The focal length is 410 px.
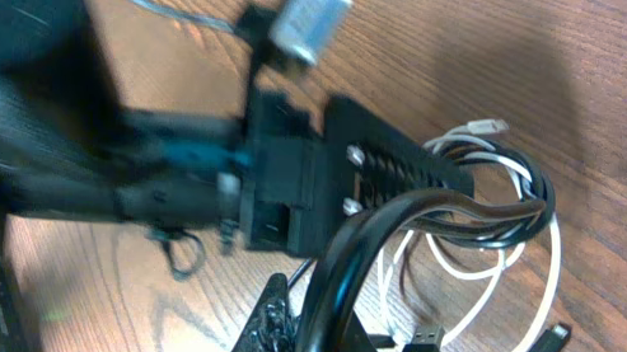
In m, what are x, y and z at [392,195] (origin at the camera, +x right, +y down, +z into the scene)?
(0.032, 0.008, 0.171)

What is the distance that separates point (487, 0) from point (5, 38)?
336 mm

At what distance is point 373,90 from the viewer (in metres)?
0.354

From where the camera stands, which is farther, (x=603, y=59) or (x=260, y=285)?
(x=260, y=285)

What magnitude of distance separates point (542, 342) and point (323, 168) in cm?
19.2

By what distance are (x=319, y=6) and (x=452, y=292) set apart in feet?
0.663

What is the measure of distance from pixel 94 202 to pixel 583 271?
0.268m

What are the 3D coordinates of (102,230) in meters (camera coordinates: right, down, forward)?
(-0.238, 0.062, 0.454)

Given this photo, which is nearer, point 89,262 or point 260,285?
point 260,285

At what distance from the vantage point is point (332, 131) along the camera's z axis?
15.4cm

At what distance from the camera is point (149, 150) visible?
0.534ft

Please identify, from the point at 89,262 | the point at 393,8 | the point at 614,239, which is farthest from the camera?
the point at 89,262

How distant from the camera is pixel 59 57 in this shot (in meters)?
0.109

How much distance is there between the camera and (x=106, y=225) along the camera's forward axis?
454 millimetres

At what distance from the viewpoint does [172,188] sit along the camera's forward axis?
16.6 centimetres

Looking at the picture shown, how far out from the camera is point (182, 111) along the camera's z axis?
456mm

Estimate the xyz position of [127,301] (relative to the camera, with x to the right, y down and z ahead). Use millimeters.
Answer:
(-185, 126, 405)

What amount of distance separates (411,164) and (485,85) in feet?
0.575

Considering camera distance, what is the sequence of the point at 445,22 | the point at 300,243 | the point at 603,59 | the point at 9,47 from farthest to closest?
the point at 445,22 → the point at 603,59 → the point at 300,243 → the point at 9,47

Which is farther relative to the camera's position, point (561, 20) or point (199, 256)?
point (199, 256)

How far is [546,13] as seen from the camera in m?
0.309

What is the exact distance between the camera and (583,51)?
0.953 ft

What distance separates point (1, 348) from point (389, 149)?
0.487m
